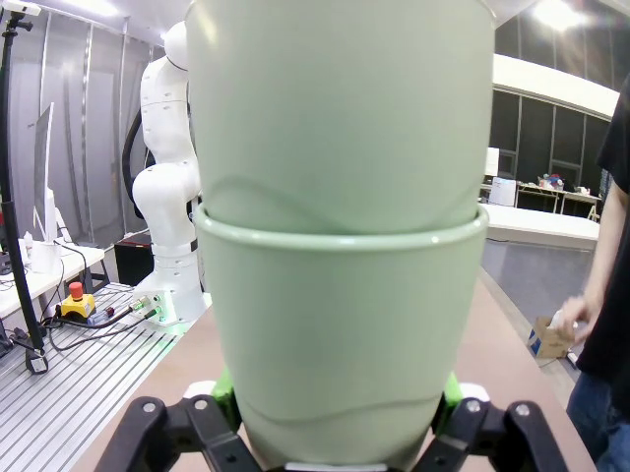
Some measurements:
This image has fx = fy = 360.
Input: Identify whichever of pixel (45,57) and pixel (201,118) lies farther from the camera.
Output: Pixel (45,57), I'd say.
Input: how far is it pixel (289,82) to the ceiling lamp at (562,15)
Output: About 618.2 centimetres.
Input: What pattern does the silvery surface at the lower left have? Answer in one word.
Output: Stripes
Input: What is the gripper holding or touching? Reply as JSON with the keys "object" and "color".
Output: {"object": "stacked cups or pots", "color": "pale green"}
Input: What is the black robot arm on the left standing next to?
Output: The arm is white; it's beside the brown tabletop.
